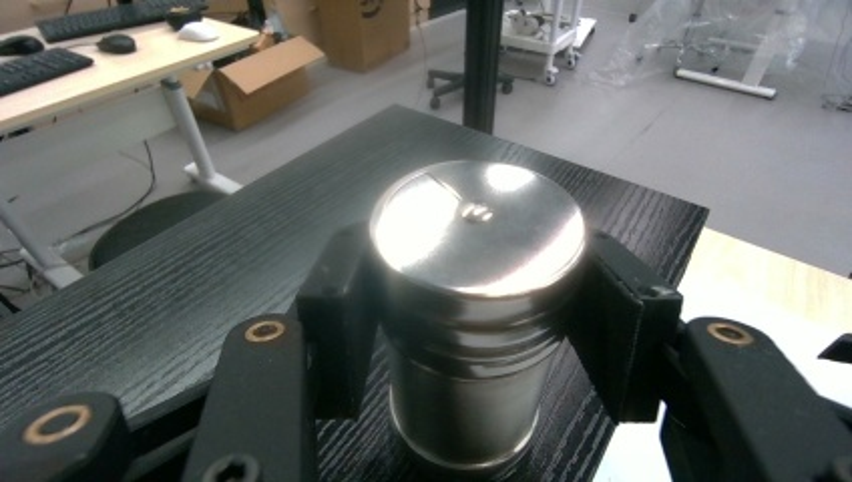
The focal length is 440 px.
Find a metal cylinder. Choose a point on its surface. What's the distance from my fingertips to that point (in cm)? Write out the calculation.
Where the fingertips would meet: at (463, 270), depth ≈ 11.4 cm
Metal cylinder: at (477, 227), depth ≈ 6.6 cm
Forward = object depth − fingertip depth = 6.6 − 11.4 = -4.8 cm
Right of the fingertips ≈ -0.2 cm
Down from the fingertips ≈ -1.0 cm
Distance = √(forward² + right² + down²) = √((-4.8)² + (-0.2)² + (-1.0)²) = 4.9 cm
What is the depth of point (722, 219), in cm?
158.8
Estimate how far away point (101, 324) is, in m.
0.160
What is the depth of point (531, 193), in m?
0.072
